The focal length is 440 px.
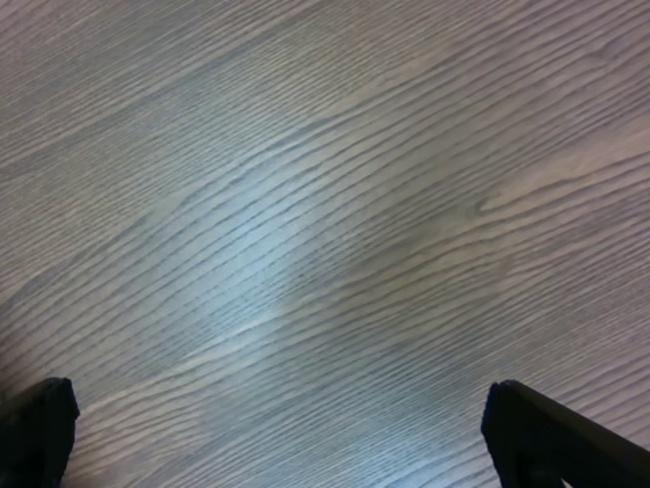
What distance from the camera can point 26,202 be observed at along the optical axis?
13.74 inches

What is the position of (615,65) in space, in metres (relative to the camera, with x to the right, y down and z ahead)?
(0.227, -0.140, 0.367)

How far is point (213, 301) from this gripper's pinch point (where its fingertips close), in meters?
0.28

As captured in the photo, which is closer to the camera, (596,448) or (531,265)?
(596,448)

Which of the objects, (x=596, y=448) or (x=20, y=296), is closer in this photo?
(x=596, y=448)

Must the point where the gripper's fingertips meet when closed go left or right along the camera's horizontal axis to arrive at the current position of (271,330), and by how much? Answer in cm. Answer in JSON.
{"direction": "left", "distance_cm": 3.4}

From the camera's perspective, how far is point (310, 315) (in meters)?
0.36

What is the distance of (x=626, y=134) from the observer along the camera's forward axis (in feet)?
1.21

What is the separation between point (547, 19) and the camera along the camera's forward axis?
36.4 centimetres

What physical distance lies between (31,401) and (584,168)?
0.40m

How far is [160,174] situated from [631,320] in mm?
397

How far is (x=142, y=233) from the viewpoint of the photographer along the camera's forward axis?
0.35 metres

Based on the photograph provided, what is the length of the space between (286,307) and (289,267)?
32 millimetres

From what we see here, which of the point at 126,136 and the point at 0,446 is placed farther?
the point at 126,136

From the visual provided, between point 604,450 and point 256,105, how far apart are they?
0.34 meters

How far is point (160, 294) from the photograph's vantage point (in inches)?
14.00

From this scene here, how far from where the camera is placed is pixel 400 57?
360mm

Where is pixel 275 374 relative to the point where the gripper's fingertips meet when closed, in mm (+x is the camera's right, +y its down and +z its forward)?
(-31, 73, 267)

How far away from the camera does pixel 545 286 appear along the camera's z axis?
36.9cm

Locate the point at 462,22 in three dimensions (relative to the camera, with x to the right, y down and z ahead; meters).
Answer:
(0.109, -0.177, 0.362)

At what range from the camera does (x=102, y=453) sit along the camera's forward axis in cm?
35.7

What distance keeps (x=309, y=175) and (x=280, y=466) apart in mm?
242

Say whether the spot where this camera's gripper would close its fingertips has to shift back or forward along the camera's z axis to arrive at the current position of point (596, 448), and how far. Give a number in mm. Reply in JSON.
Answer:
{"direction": "back", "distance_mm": 27}

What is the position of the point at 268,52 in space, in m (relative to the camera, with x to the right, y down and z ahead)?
(-0.046, -0.157, 0.355)

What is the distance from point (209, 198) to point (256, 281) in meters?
0.08
